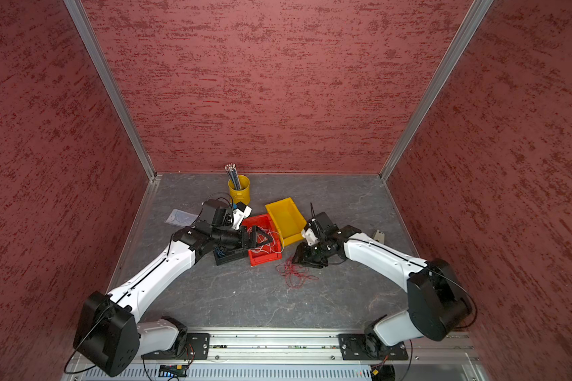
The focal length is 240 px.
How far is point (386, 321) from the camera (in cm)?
61.5
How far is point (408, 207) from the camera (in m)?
1.08
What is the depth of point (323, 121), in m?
1.04
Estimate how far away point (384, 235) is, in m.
0.99
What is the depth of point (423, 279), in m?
0.45
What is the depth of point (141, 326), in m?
0.54
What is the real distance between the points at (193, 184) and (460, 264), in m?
1.10
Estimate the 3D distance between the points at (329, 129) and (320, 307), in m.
0.72
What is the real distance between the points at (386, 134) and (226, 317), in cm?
100.9
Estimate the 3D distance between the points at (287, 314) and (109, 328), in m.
0.57
